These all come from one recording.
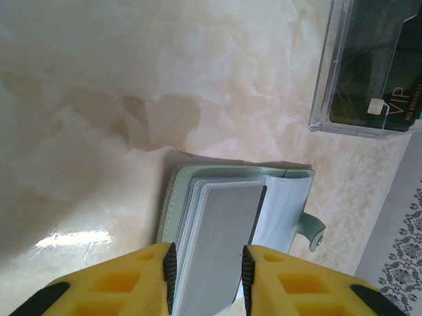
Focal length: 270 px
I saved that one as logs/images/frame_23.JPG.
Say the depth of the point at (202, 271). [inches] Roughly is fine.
6 in

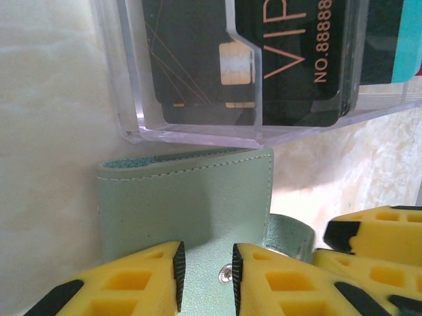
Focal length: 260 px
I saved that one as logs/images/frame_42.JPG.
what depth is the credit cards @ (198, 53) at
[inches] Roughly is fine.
3 in

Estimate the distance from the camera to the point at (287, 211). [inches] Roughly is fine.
7 in

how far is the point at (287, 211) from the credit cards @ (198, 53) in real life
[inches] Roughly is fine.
5 in

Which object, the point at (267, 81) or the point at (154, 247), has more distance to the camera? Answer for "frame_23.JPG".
the point at (267, 81)

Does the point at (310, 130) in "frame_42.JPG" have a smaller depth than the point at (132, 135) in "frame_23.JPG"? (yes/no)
yes

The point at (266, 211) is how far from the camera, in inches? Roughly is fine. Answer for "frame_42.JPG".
4 in

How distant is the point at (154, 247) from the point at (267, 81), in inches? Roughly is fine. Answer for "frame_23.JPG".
4 in

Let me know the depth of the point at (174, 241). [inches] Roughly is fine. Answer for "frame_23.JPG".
5 in

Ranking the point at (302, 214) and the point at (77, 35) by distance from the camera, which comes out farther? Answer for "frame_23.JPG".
the point at (302, 214)

